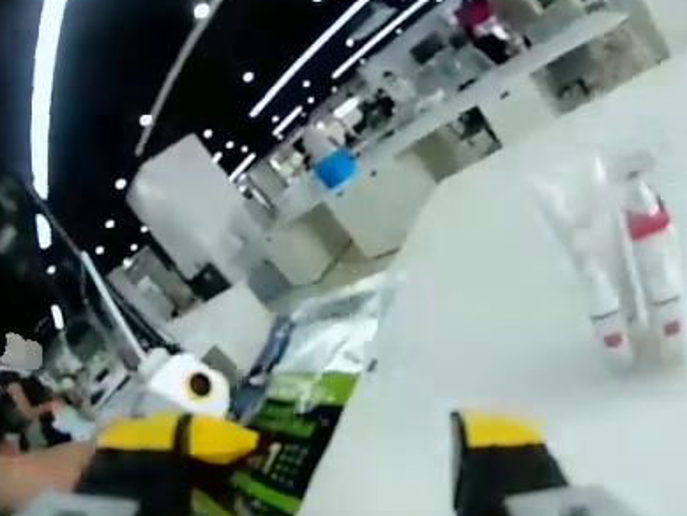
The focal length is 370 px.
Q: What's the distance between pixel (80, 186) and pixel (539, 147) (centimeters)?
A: 463.2 centimeters or so.
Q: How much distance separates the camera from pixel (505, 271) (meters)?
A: That's 0.508 meters.
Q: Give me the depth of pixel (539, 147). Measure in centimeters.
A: About 78.3 centimeters.
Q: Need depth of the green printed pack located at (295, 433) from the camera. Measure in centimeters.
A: Depth: 15.3 centimeters.
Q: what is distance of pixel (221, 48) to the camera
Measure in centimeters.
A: Approximately 345.8 centimeters.
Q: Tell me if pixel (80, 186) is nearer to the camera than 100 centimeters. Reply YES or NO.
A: NO
